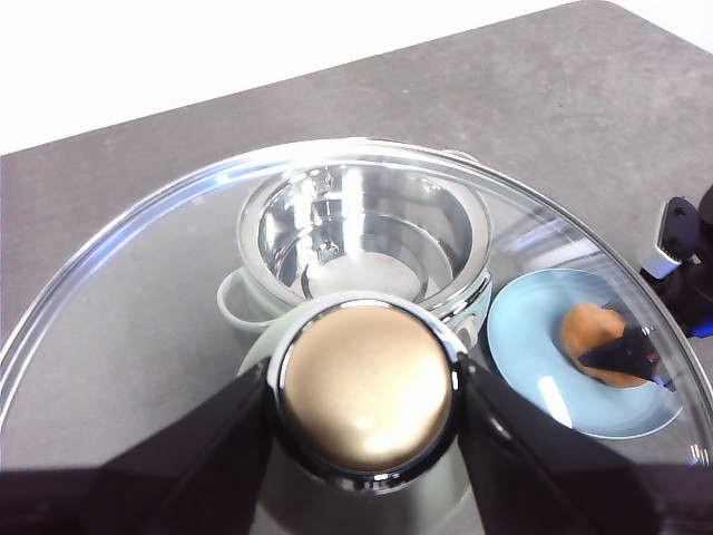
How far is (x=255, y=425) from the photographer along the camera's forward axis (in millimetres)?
106

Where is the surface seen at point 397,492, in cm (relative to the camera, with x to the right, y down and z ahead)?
(0.7, 4.9, 11.1)

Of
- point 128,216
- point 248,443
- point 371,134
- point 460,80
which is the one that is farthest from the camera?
point 460,80

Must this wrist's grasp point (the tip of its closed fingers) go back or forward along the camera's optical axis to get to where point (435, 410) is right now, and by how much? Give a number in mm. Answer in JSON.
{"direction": "back", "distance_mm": 27}

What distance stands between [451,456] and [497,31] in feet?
3.380

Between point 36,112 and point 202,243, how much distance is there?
1.134 ft

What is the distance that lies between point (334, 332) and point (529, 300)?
487mm

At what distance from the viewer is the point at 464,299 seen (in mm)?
422

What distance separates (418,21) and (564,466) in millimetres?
993

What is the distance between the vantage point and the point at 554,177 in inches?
27.86

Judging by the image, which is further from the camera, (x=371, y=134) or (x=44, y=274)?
(x=371, y=134)

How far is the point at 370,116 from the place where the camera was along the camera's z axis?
80.3cm

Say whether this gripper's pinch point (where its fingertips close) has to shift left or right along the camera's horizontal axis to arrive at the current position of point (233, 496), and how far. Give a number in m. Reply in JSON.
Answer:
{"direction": "left", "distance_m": 0.025}

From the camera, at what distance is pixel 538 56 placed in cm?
92.0

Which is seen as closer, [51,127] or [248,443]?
[248,443]

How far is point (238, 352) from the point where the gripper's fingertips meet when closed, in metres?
0.417

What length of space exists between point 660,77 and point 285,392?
0.991 m

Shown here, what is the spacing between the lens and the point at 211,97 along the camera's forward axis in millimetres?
841

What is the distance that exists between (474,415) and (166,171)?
70.0 centimetres

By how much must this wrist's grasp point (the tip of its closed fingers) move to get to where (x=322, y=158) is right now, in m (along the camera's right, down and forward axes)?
(-0.016, -0.070, 0.064)

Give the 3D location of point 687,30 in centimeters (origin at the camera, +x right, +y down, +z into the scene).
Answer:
(62.9, -46.3, 98.3)

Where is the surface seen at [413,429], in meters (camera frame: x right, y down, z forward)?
(0.010, 0.033, 0.102)

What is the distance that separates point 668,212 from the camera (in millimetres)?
399

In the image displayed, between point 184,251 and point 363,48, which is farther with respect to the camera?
point 363,48

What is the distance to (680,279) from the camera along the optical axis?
1.287 ft

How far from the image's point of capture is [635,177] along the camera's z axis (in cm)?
70.6

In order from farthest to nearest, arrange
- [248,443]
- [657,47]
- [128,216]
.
[657,47]
[128,216]
[248,443]
